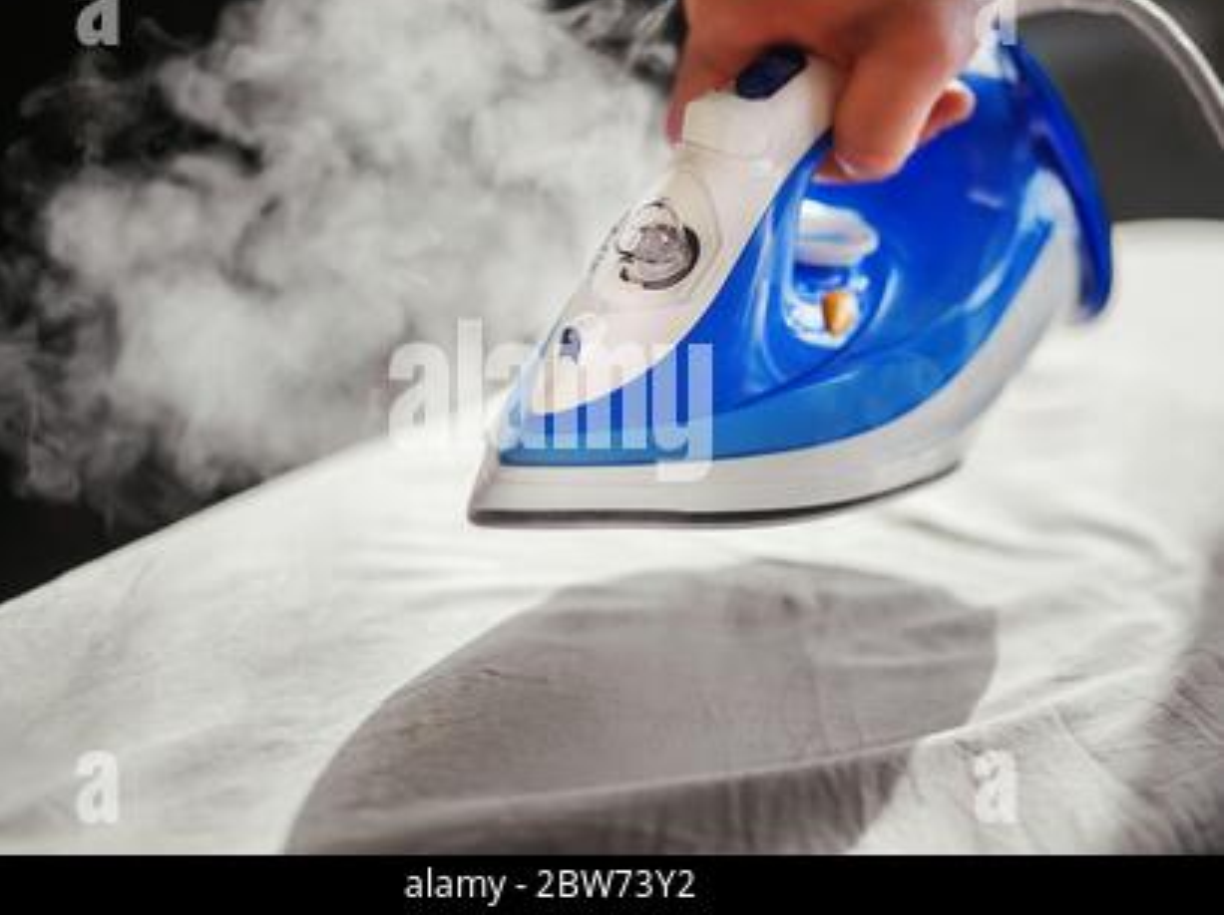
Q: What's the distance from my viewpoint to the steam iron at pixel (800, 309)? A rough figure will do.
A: 95 centimetres
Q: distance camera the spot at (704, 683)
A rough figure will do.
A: 87 centimetres
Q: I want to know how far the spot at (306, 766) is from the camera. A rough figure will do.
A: 82 centimetres
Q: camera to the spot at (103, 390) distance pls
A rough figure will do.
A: 99 centimetres
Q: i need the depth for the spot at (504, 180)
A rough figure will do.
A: 105 centimetres
